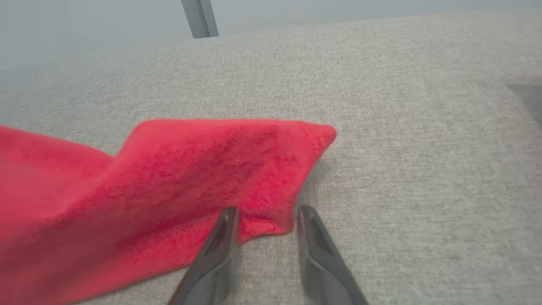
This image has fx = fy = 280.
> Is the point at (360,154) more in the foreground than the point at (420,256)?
no
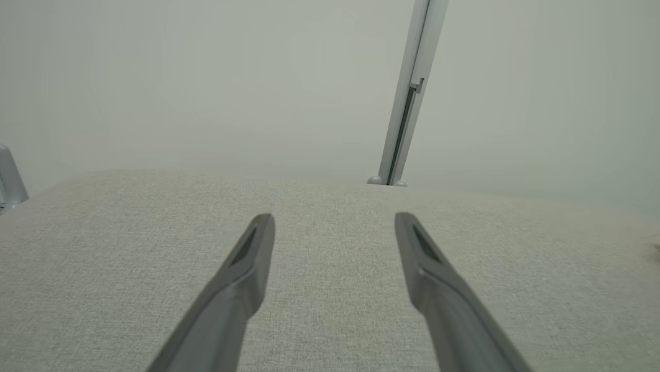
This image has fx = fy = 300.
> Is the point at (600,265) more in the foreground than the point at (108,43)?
yes
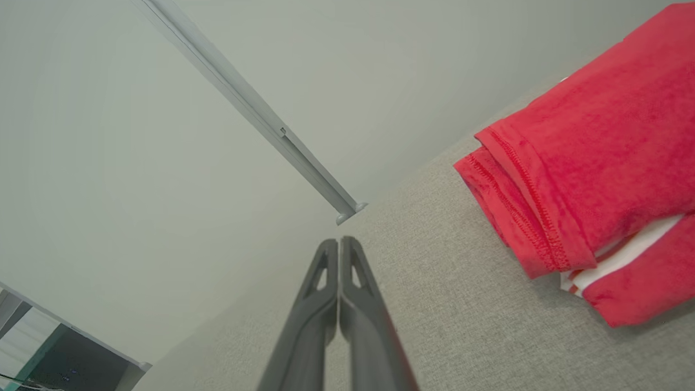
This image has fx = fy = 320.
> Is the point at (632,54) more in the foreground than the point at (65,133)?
yes
